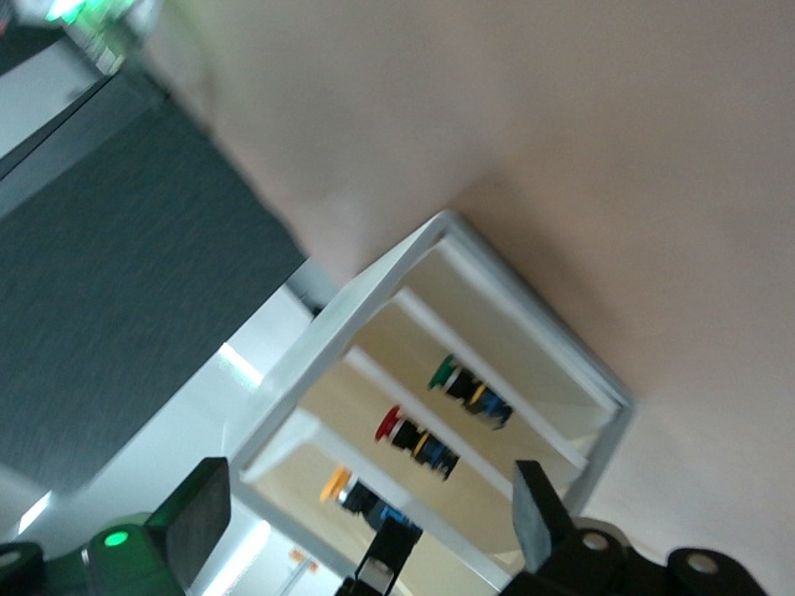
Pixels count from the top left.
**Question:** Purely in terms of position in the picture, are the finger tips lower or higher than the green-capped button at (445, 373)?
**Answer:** Lower

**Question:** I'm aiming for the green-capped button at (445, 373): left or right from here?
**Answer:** Right

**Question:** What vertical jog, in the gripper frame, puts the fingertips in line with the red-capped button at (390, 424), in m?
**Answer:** Down by 0.074 m

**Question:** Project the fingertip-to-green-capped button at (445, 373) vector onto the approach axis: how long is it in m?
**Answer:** ~0.279 m

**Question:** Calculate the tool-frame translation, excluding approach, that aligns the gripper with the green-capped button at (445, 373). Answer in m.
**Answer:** Right by 0.050 m / down by 0.027 m

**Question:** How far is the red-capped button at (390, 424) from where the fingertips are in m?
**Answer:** ~0.286 m

